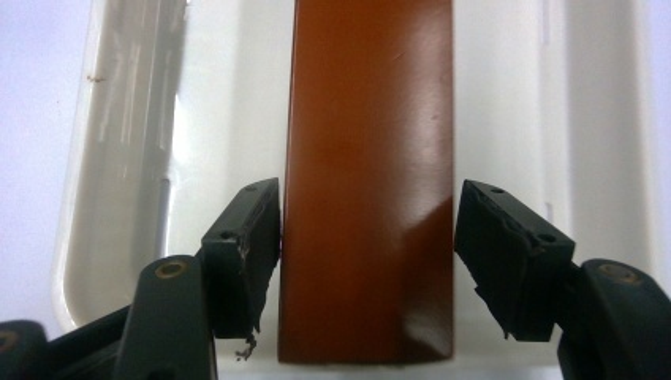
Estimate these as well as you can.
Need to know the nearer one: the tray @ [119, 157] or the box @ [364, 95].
Closer: the box
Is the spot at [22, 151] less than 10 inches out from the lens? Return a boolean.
true
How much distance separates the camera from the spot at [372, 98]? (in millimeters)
86 millimeters.
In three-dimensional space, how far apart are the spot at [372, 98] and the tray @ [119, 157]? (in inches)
It comes to 3.6 inches.
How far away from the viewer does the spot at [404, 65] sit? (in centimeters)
It's roughly 8.7 centimeters from the lens.
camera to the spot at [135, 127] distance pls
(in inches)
Its depth is about 5.0 inches.
